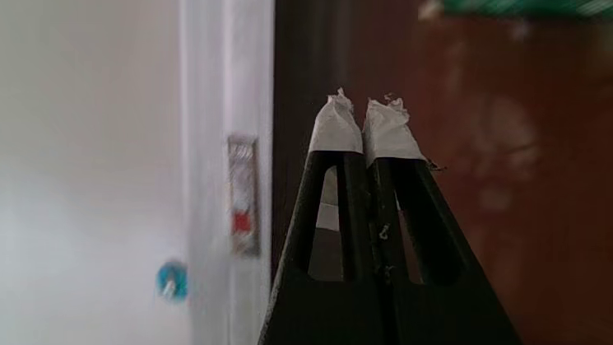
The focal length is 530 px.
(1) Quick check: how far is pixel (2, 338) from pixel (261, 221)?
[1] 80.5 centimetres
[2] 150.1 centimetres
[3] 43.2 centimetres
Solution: 1
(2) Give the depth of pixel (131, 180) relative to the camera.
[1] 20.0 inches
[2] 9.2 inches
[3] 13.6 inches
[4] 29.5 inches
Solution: 4
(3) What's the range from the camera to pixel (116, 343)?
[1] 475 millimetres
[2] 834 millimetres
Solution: 2
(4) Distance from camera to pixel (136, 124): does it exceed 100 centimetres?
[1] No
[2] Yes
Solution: 1
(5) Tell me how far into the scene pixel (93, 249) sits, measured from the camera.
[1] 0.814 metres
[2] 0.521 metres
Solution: 1
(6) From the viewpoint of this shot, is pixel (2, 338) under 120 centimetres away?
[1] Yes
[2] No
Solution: 1
